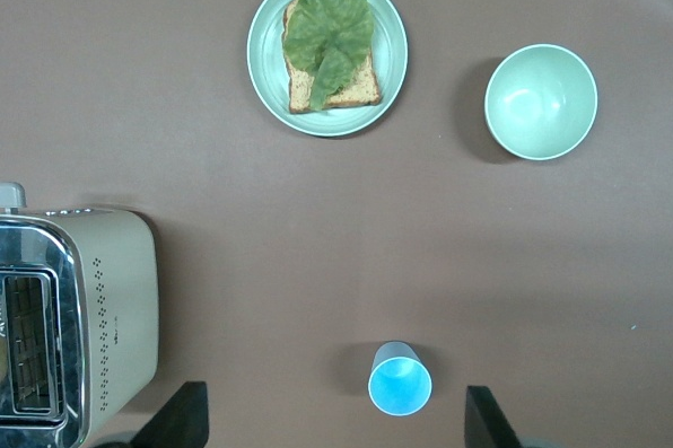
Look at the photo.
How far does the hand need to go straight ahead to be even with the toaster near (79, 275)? 25.9 centimetres
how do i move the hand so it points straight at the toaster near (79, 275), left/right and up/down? 26.8 centimetres left, then 0.9 centimetres up
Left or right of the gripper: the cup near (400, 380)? right
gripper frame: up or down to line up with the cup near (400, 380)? down
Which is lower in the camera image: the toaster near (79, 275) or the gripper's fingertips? the gripper's fingertips
